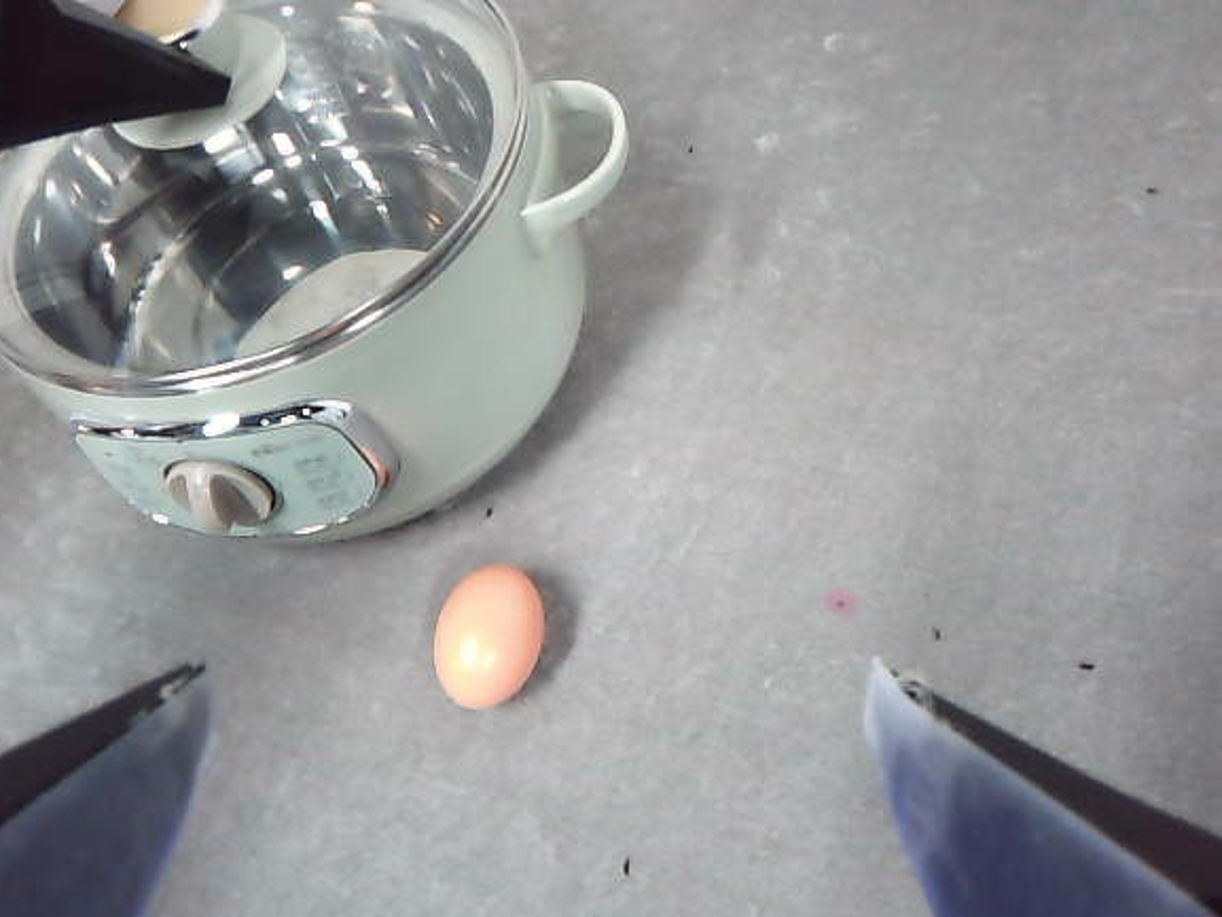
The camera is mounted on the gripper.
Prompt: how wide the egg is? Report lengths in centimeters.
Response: 4.3

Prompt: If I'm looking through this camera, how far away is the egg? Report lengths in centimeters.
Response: 36.7

